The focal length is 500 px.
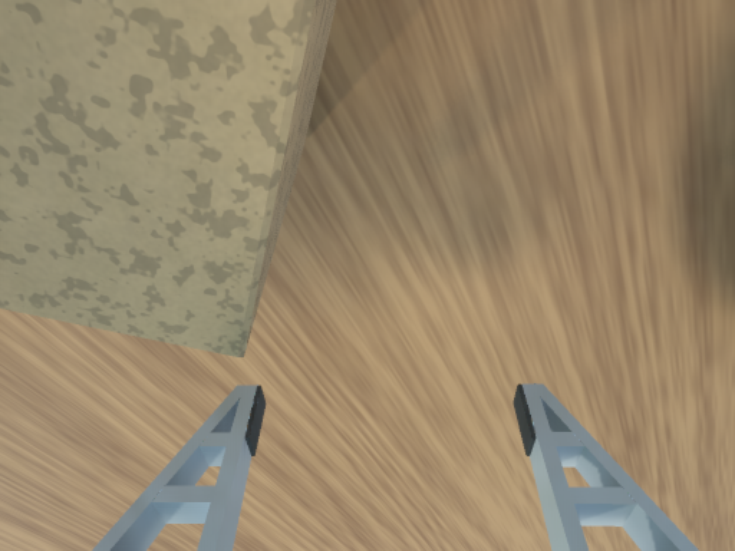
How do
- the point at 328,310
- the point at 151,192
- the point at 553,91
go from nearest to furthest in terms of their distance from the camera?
1. the point at 151,192
2. the point at 553,91
3. the point at 328,310

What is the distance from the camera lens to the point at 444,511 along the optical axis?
0.819 ft

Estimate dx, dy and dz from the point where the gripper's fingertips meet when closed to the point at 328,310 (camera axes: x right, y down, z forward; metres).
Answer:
(-0.018, -0.019, 0.035)

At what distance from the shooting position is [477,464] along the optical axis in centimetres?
21.9

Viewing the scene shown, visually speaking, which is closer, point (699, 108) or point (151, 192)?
point (151, 192)

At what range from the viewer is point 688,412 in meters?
0.19

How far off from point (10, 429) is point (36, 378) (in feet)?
0.15

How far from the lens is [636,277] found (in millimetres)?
148

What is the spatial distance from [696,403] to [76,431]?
25.0cm

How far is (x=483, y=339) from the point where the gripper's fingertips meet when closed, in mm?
54

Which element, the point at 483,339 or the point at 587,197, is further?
the point at 483,339

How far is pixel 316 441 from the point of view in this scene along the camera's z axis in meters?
0.21

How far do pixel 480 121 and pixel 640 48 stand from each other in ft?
0.12

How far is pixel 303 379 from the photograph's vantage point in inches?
7.24

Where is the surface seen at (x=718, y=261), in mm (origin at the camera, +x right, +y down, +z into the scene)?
(101, -4, 143)

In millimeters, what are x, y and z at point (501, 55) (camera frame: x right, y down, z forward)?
(29, -48, 108)

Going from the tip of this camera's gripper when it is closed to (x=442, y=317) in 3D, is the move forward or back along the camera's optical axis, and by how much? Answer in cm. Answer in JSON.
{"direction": "forward", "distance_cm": 3.6}

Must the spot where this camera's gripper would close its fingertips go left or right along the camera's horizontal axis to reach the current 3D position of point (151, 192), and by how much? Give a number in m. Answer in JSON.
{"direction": "left", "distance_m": 0.028}

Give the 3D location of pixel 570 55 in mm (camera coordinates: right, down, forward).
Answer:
(44, -48, 108)

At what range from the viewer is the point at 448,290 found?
153 mm

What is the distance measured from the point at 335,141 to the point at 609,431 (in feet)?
0.53

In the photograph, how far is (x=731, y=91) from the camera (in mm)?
112

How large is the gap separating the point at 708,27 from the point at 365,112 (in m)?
0.07

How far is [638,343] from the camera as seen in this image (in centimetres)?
16.6

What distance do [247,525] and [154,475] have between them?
2.50 inches

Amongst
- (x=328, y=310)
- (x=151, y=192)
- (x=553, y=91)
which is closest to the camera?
(x=151, y=192)

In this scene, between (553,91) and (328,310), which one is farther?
(328,310)
